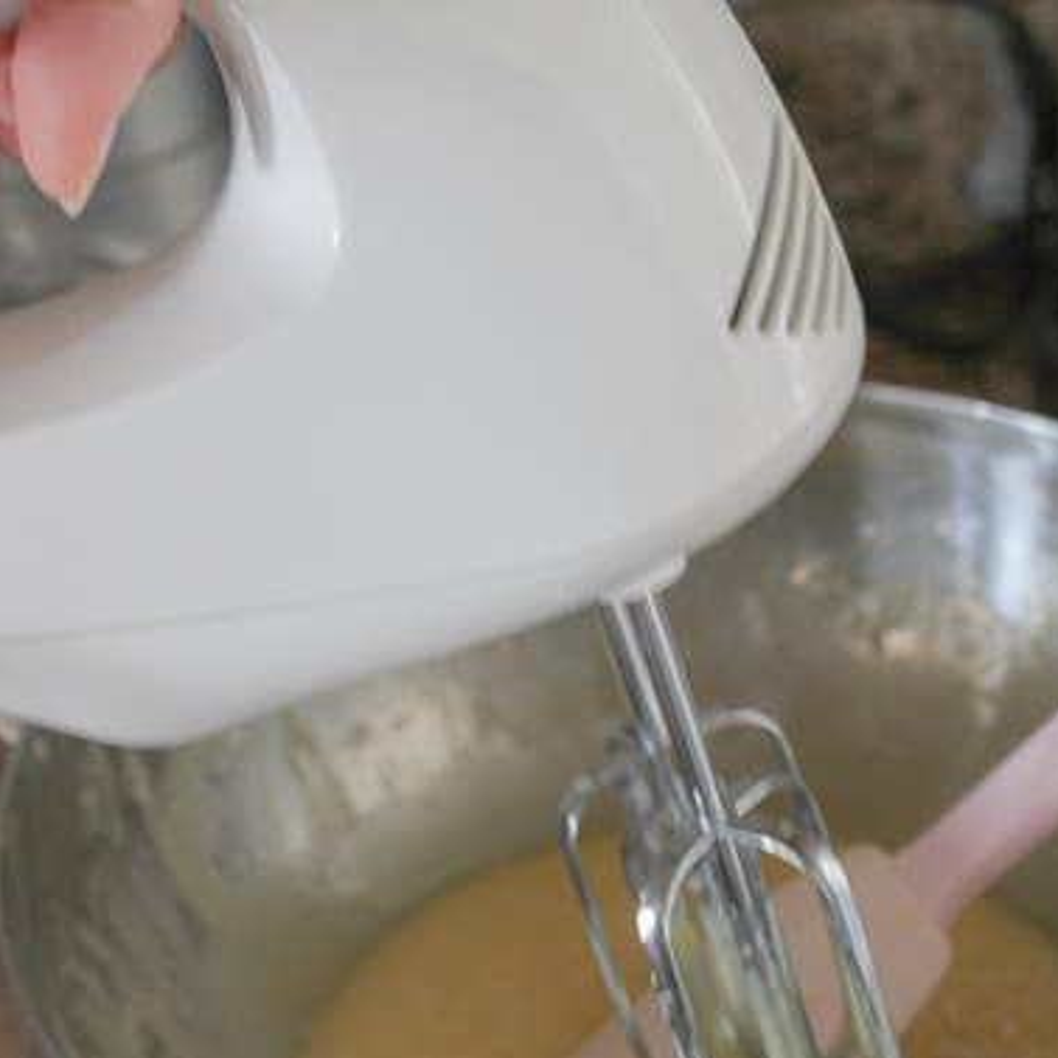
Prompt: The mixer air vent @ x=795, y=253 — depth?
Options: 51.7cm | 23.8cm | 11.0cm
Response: 51.7cm

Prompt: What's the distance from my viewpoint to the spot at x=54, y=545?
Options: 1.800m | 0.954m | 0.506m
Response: 0.506m

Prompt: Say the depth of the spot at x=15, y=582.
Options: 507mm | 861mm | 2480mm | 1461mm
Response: 507mm

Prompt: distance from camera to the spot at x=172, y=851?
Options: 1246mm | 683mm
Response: 683mm

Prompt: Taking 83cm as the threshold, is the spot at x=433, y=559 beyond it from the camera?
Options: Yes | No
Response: No

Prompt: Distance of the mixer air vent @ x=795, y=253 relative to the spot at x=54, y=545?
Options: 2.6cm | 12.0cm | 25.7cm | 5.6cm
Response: 12.0cm

